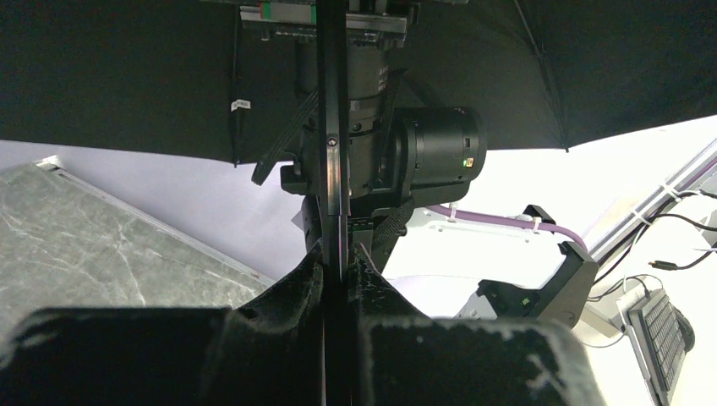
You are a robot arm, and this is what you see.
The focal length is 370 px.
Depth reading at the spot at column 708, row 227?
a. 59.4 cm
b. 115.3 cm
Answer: a
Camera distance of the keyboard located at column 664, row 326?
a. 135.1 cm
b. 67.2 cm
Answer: b
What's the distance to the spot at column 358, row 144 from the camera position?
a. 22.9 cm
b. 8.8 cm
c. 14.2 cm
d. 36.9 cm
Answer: a
